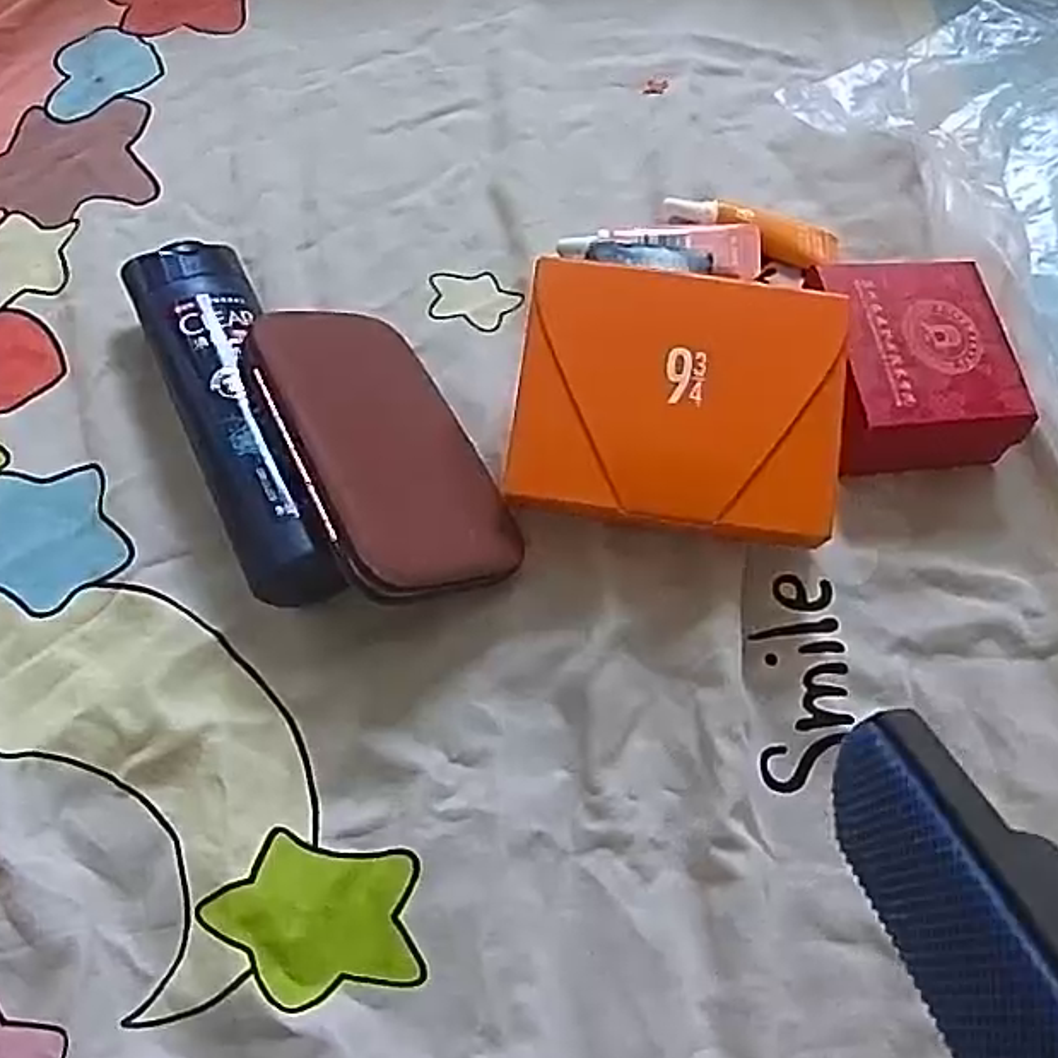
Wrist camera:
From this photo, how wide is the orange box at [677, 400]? It measures about 9.8 centimetres.
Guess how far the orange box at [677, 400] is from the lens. 30.3 centimetres, roughly.
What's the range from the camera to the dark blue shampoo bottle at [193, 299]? Somewhere near 34.5 centimetres.
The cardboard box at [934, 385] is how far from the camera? I'd say 31.3 centimetres.
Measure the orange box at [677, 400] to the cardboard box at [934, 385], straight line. 9.4 centimetres
